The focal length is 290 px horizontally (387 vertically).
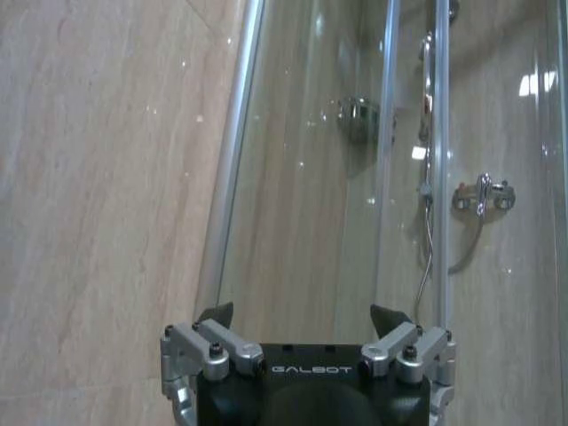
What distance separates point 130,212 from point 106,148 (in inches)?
3.83

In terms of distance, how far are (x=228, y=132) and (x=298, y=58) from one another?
27.4 centimetres

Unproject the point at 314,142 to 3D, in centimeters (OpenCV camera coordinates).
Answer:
(11.1, -23.0, 120.6)

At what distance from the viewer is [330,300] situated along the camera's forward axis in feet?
4.322

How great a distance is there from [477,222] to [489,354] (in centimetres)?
38.4

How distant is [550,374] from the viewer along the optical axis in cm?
97.3

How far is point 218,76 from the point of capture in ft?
2.505

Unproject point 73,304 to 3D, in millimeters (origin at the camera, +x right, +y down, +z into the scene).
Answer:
(-358, 111, 480)

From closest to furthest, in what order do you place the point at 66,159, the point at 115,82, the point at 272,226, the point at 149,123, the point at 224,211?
the point at 66,159 < the point at 115,82 < the point at 149,123 < the point at 224,211 < the point at 272,226

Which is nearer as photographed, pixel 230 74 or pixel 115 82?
pixel 115 82

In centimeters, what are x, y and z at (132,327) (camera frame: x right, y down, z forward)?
(-30.3, 16.4, 56.2)

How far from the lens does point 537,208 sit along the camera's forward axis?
3.597 feet

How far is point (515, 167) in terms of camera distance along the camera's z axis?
115.7cm

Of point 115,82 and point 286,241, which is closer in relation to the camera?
point 115,82

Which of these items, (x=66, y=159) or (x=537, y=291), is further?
(x=537, y=291)

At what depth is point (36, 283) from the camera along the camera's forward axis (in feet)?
1.443

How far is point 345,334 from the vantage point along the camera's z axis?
4.319ft

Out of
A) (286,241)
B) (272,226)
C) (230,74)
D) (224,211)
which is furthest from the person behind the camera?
(286,241)

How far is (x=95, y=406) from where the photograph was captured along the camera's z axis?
19.87 inches

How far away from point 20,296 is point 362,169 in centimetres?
131.8

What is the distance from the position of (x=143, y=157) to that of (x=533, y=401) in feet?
4.317

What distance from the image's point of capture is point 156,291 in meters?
0.605

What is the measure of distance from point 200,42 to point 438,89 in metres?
0.549
